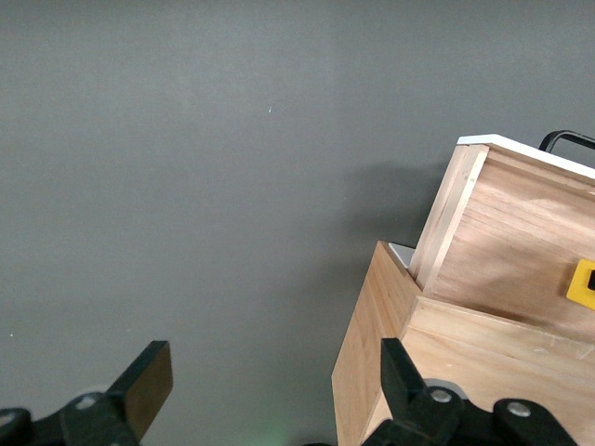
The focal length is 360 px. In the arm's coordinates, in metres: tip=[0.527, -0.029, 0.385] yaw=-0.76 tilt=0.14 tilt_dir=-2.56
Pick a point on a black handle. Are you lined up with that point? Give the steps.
Black handle: at (573, 137)
Spot straight below the gripper: (301, 209)
Error right in the image ≈ 0.290 m
Error up in the image ≈ 0.100 m
Image right, in the arm's axes = (cos(yaw), sin(yaw)) = (cos(-0.76), sin(-0.76)) = (0.725, -0.689)
Image up, in the arm's axes = (-sin(yaw), cos(yaw)) = (0.689, 0.725)
Move = error right × image right + error up × image up = 0.290 × (0.725, -0.689) + 0.100 × (0.689, 0.725) = (0.279, -0.127) m
Goal = tip + move = (0.527, -0.029) + (0.279, -0.127) = (0.806, -0.156) m
Distance to move = √(0.279² + (-0.127)²) = 0.307 m
Lined up (within 0.02 m)? 0.307 ≥ 0.02, so no
